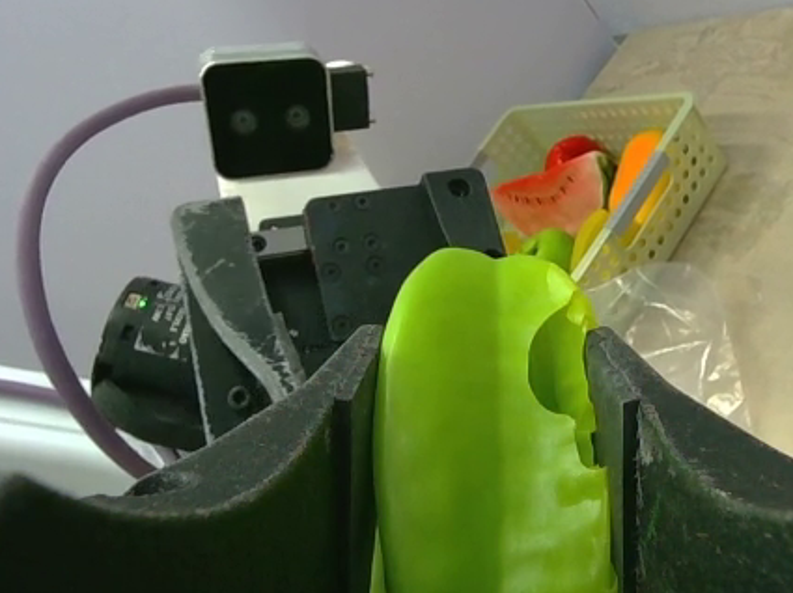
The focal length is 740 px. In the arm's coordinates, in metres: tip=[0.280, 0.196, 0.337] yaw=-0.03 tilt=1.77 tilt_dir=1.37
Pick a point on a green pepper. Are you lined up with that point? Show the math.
Green pepper: at (493, 579)
Going straight down, the gripper lands at: (490, 341)
Gap right in the image ≈ -0.002 m
Gap up in the image ≈ -0.050 m
Image right, in the arm's axes = (cos(yaw), sin(yaw)) = (cos(-0.03), sin(-0.03)) = (1.000, -0.030)
Image up, in the arm's axes = (-sin(yaw), cos(yaw)) = (0.030, 1.000)
Move = gap right * image right + gap up * image up = -0.002 * (1.000, -0.030) + (-0.050) * (0.030, 1.000) = (-0.004, -0.050) m
New position = tip + move = (0.280, 0.196) + (-0.004, -0.050) = (0.276, 0.146) m
Length of the move = sqrt((-0.004)^2 + (-0.050)^2) = 0.050 m
Lined up (within 0.02 m)? 0.050 >= 0.02, so no
